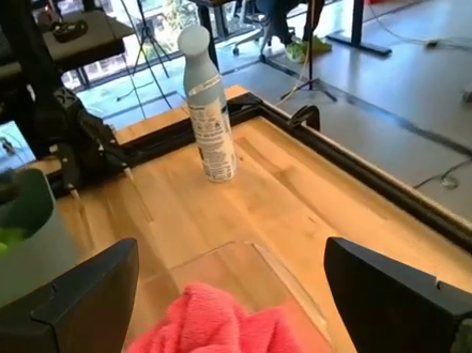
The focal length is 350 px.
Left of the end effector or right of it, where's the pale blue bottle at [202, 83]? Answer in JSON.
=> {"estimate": "left"}
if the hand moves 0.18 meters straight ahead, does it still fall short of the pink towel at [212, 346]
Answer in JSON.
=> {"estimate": false}
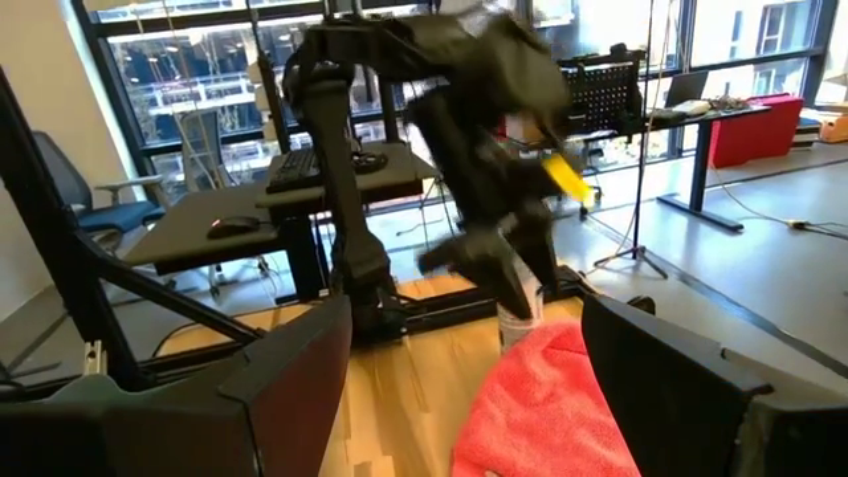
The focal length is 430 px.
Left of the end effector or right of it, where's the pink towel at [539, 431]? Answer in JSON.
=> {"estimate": "right"}
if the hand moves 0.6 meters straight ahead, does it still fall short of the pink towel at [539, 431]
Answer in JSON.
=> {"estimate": false}
